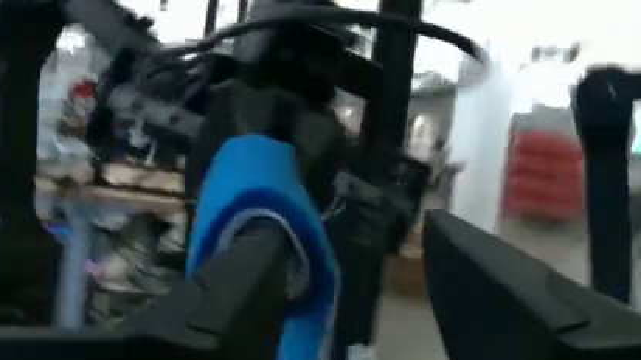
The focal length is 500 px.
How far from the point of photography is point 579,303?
6.6cm

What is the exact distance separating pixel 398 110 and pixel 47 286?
1.288 feet

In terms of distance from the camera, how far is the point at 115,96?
272 millimetres

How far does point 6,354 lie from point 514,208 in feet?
17.049

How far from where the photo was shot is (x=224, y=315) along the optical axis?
0.063 metres

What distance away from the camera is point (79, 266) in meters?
2.018

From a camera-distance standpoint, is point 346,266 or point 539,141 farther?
point 539,141

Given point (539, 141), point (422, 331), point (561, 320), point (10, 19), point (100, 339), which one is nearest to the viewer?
point (100, 339)

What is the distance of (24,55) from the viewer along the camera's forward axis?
0.470 meters

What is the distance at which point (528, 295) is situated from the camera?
6.8 cm

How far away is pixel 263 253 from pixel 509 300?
38 millimetres

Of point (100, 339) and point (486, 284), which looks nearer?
point (100, 339)

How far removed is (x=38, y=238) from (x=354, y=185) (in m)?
0.372

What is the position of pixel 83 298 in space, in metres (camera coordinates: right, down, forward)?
(-0.990, 0.492, 2.105)

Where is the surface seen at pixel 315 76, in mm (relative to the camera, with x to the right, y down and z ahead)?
(-3, -63, 303)

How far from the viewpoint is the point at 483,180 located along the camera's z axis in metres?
4.807

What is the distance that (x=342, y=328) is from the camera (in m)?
0.490
